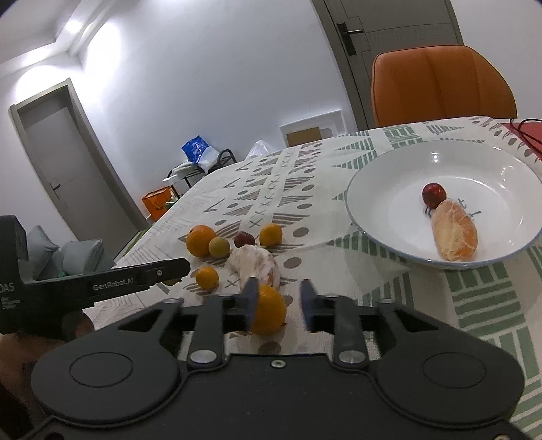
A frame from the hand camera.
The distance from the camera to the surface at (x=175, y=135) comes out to 2.03 m.
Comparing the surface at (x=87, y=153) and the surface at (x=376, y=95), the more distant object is the surface at (x=87, y=153).
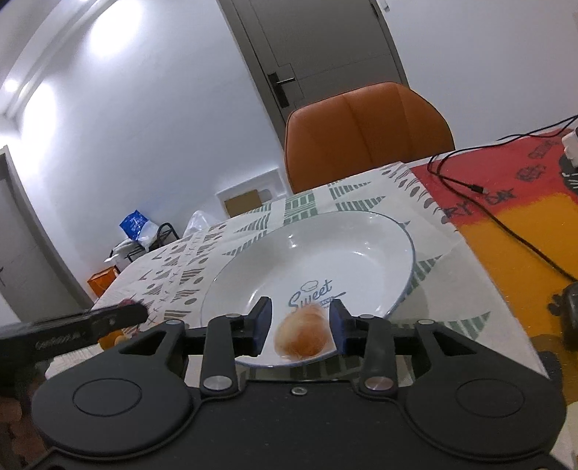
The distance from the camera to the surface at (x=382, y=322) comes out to 0.09 m.
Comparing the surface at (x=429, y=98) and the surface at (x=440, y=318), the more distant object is the surface at (x=429, y=98).
